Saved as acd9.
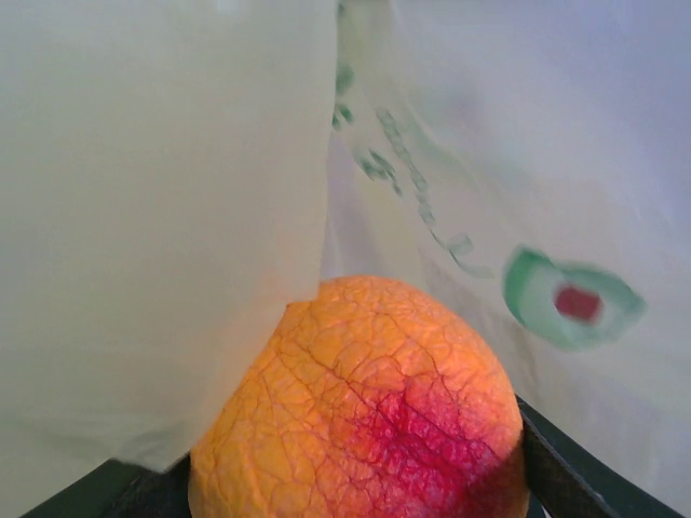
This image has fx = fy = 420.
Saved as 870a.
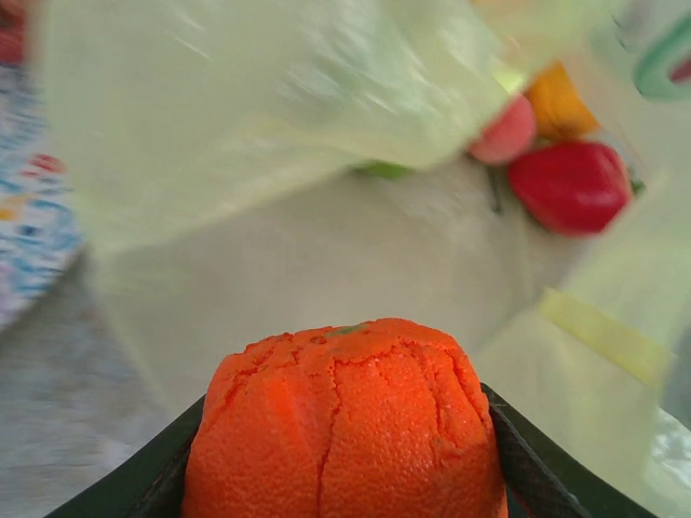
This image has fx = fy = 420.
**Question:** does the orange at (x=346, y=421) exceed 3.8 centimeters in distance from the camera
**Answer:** yes

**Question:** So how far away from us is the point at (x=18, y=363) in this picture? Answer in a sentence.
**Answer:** That's 15.6 centimeters.

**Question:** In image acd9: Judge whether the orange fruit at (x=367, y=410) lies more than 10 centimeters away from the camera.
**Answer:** no

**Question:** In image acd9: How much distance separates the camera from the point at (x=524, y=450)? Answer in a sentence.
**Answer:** It's about 6.5 centimeters away.

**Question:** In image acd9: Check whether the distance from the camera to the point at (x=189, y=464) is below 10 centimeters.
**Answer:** yes

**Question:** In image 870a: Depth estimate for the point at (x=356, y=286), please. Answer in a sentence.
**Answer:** That's 21.8 centimeters.

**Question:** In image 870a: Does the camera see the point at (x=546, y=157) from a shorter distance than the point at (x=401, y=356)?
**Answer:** no

